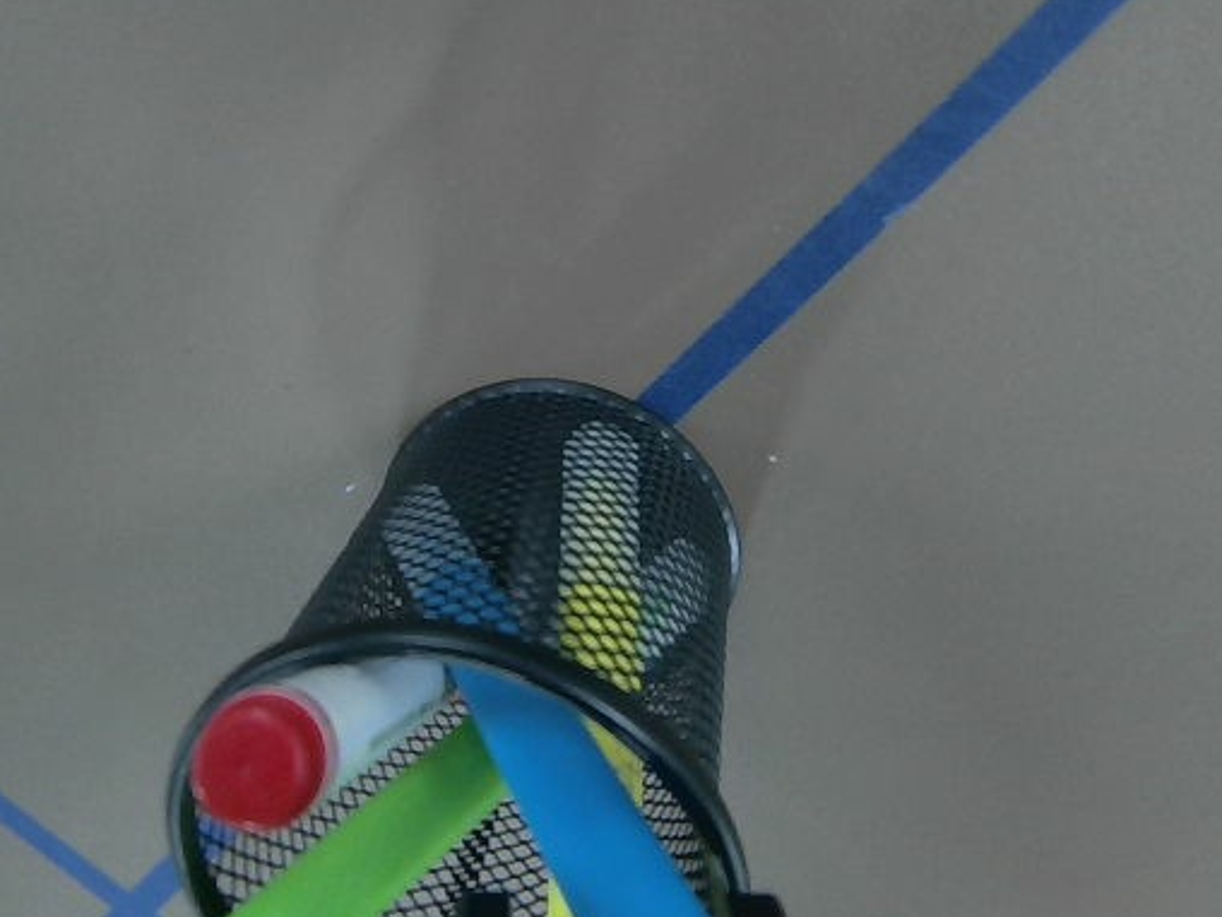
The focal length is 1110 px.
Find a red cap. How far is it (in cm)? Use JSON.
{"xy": [260, 756], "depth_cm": 14.6}
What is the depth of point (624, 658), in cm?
16.8
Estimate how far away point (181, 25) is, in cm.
22.8
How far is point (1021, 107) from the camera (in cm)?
20.0
